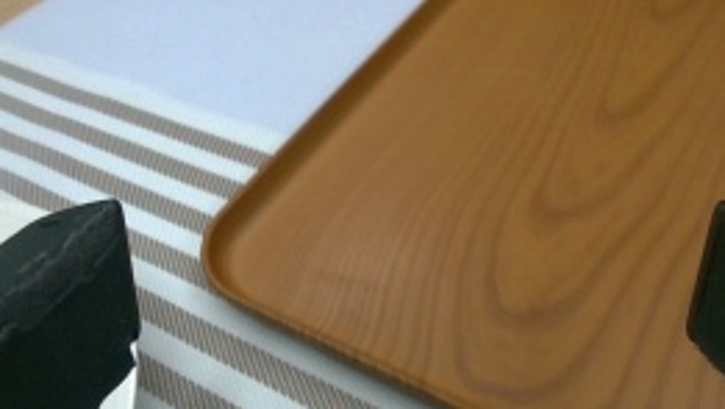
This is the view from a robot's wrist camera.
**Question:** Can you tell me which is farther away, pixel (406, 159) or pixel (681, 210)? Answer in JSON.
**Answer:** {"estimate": "pixel (406, 159)"}

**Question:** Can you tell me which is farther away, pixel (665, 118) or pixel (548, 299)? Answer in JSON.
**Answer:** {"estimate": "pixel (665, 118)"}

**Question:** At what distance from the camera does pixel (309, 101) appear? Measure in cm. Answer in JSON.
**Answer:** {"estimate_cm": 32.5}

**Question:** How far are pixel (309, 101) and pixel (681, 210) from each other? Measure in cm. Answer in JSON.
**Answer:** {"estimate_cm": 18.7}

